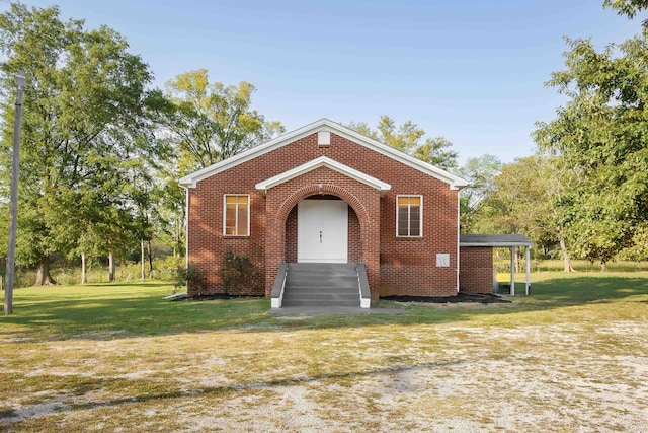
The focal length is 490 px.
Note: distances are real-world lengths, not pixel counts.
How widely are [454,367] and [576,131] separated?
36.8 feet

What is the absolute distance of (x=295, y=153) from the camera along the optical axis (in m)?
18.6

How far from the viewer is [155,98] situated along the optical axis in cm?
3091

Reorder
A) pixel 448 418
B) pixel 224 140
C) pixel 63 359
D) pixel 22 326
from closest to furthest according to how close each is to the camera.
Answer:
pixel 448 418
pixel 63 359
pixel 22 326
pixel 224 140

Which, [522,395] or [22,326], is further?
[22,326]

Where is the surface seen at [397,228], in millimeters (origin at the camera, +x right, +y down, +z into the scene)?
(2721, 450, 18266)

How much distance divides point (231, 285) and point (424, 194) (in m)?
7.90

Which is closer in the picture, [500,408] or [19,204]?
[500,408]

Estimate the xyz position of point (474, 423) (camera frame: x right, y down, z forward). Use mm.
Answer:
(1490, 2047, 4883)

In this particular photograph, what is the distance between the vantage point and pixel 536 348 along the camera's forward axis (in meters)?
8.81

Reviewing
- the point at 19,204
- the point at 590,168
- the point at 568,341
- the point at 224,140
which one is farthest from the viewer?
the point at 224,140

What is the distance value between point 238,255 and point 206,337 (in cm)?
822

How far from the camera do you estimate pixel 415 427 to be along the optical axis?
4742 mm

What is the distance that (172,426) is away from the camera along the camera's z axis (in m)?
4.72

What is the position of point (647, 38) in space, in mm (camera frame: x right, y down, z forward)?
(10166, -5600, 15484)

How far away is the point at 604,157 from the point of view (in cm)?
1533

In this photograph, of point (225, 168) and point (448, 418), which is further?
point (225, 168)

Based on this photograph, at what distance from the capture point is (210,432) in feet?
15.0

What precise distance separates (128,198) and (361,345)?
79.7ft

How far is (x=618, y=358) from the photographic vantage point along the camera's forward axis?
803 cm

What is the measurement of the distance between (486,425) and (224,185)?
14.8 metres

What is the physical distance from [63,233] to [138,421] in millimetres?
25271

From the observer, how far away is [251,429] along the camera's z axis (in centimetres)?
466
